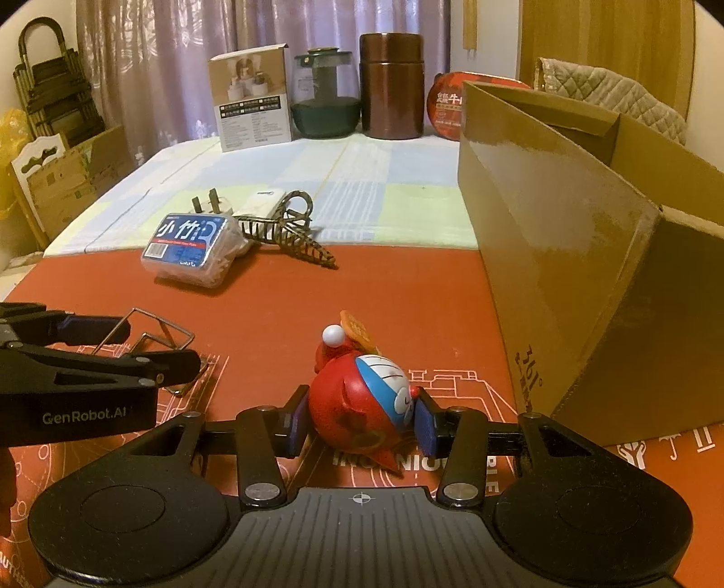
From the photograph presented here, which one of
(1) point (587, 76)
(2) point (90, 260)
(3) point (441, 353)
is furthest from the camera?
(1) point (587, 76)

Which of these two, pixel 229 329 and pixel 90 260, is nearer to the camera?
pixel 229 329

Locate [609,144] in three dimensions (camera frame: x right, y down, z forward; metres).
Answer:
(0.307, -0.210, 0.296)

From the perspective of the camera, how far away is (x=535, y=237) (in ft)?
0.460

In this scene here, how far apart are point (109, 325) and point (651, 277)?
0.265m

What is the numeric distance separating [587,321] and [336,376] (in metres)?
0.089

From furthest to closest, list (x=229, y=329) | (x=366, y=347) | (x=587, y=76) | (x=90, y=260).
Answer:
(x=587, y=76) → (x=90, y=260) → (x=229, y=329) → (x=366, y=347)

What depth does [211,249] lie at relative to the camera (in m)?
0.235

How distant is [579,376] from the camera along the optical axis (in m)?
0.101

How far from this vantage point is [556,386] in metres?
0.116

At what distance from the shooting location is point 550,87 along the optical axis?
0.446 m

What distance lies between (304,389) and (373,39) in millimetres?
552

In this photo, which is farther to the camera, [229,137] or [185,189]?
[229,137]

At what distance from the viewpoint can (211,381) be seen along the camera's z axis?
0.614ft

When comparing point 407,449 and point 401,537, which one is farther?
point 407,449

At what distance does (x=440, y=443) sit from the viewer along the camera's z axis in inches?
3.71

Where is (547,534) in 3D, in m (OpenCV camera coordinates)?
(0.031, 0.037, 0.042)

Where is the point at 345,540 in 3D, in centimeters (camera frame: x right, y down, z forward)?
(-0.2, 3.7, 4.6)

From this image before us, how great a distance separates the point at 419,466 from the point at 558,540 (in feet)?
0.367

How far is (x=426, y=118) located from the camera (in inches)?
22.26

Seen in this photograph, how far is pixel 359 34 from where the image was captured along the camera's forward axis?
1018 mm

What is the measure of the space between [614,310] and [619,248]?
0.74 inches

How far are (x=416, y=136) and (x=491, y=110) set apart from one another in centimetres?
36.8
